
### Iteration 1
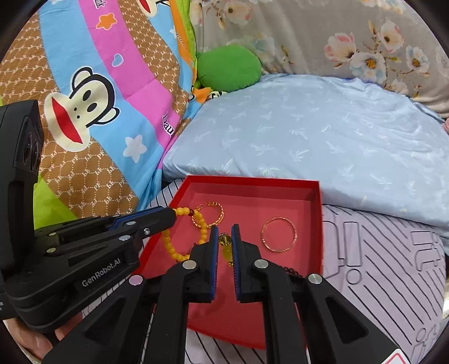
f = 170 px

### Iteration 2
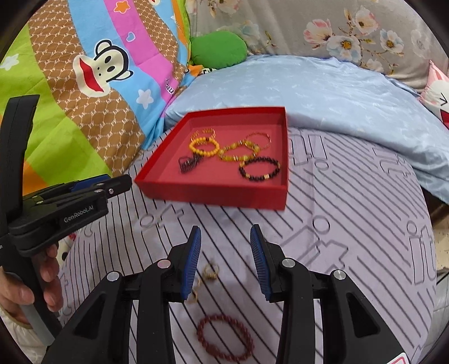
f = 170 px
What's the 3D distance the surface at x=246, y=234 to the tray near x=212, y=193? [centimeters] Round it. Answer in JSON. {"answer_cm": 7}
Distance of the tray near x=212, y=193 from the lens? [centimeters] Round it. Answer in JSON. {"answer_cm": 23}
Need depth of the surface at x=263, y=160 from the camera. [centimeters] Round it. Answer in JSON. {"answer_cm": 30}
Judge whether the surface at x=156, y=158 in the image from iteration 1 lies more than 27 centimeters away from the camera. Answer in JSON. {"answer": true}
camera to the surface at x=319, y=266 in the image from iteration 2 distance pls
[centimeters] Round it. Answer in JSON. {"answer_cm": 17}
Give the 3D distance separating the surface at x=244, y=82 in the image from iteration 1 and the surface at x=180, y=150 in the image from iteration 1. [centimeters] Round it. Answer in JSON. {"answer_cm": 56}
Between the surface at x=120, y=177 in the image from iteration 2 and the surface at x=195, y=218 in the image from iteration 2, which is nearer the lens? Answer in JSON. {"answer": "surface at x=120, y=177 in the image from iteration 2"}
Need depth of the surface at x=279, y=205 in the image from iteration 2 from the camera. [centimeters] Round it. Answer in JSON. {"answer_cm": 22}
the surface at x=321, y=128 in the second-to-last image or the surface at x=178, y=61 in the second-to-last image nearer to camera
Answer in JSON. {"answer": "surface at x=321, y=128 in the second-to-last image"}
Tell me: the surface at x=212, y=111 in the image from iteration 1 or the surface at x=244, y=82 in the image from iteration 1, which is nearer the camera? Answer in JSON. {"answer": "surface at x=212, y=111 in the image from iteration 1"}
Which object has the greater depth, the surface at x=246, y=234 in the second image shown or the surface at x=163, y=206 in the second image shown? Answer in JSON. {"answer": "surface at x=163, y=206 in the second image shown"}
